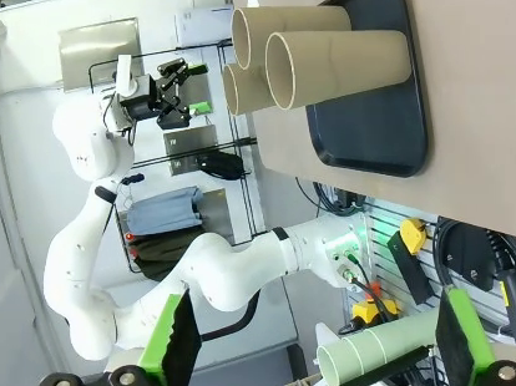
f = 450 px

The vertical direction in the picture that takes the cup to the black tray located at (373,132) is down.
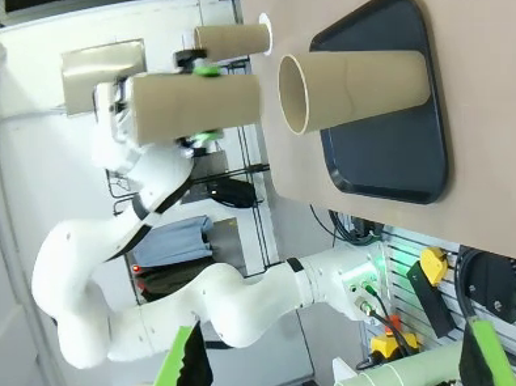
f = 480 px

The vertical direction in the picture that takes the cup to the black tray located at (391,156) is down.
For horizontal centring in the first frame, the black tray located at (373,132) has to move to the left.
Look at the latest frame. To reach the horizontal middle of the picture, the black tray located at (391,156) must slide left.
